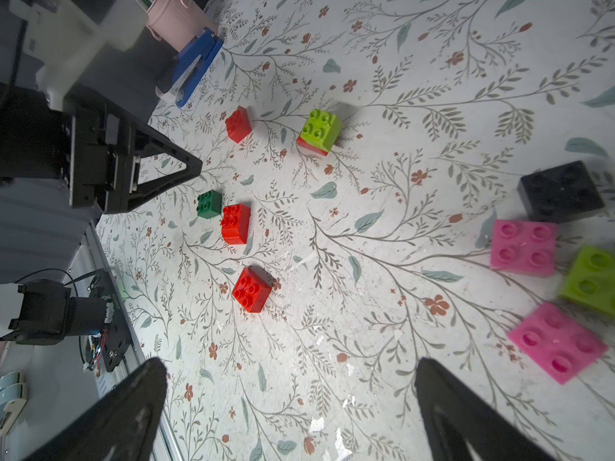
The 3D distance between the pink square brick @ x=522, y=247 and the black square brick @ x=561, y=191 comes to 1.6 inches.
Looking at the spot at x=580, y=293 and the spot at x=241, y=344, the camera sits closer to the spot at x=580, y=293.
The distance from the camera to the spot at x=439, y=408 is 3.3 inches.
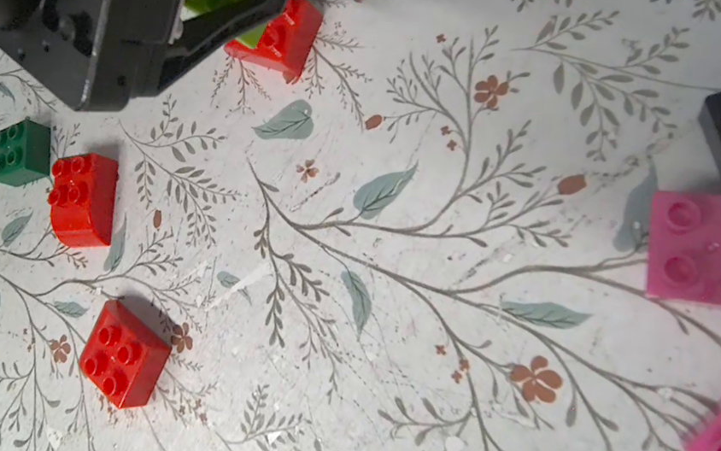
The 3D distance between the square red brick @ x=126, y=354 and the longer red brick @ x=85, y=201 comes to 3.4 inches.
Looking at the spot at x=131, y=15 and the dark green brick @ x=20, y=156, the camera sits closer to the spot at x=131, y=15.
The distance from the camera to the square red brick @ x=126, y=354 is 10.6 inches.
